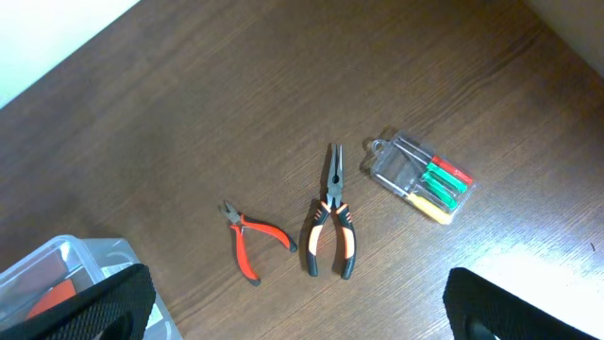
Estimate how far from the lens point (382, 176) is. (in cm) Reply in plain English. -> From the lens, point (382, 176) is about 39.0 cm away.
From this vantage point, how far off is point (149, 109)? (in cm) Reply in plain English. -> From where the picture was taken, point (149, 109) is about 43.7 cm away.
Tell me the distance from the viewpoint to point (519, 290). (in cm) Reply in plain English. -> From the viewpoint of this photo, point (519, 290) is 36.1 cm away.
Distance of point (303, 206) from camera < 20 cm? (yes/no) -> no
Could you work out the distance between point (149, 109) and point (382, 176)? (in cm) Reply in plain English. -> Measured point to point, point (149, 109) and point (382, 176) are 33.8 cm apart.
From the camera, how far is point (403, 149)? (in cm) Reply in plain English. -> The z-distance from the camera to point (403, 149) is 39.4 cm.
